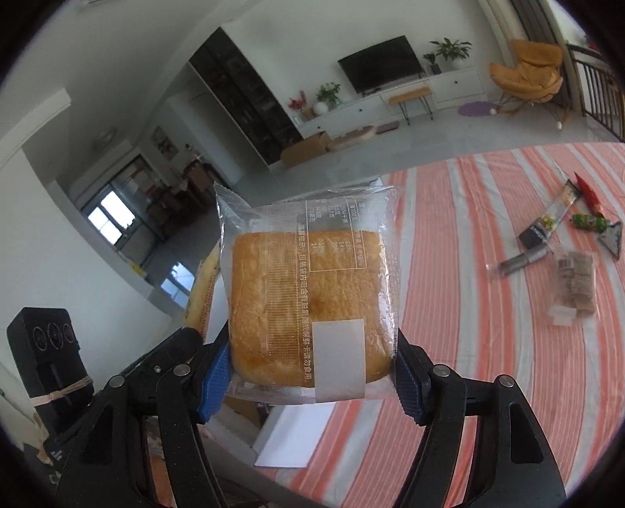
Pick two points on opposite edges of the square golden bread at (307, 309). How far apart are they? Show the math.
True size: about 6.6 cm
Edges: (230, 311), (391, 307)
Size in the image = sqrt((391 - 230)^2 + (311 - 307)^2) = 161 px
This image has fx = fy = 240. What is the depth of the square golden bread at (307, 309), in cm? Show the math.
Distance = focal length * true size / size in the image = 240 * 6.6 / 161 = 9.8 cm
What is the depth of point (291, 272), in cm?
9.7
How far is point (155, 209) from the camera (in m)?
4.073
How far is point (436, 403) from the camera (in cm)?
6.0
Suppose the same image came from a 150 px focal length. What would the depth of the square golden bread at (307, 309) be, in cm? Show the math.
Distance = focal length * true size / size in the image = 150 * 6.6 / 161 = 6.1 cm
